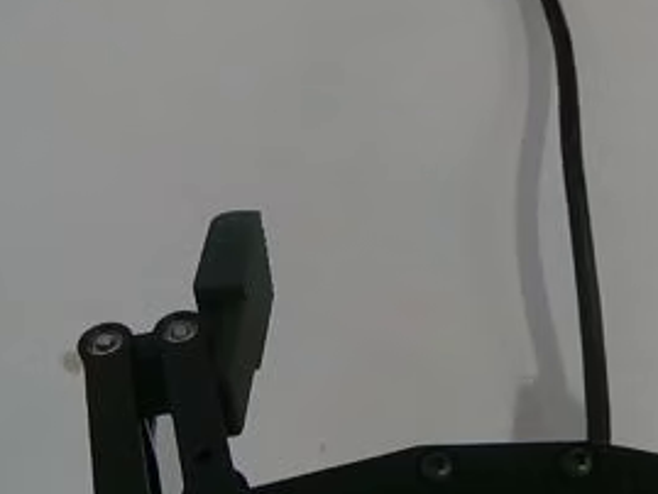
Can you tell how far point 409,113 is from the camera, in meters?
0.282m

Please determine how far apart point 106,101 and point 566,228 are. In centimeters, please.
14.9cm

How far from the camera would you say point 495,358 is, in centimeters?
24.4cm

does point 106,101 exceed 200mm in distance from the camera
yes

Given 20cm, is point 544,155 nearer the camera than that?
no

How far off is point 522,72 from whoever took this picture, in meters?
0.278m

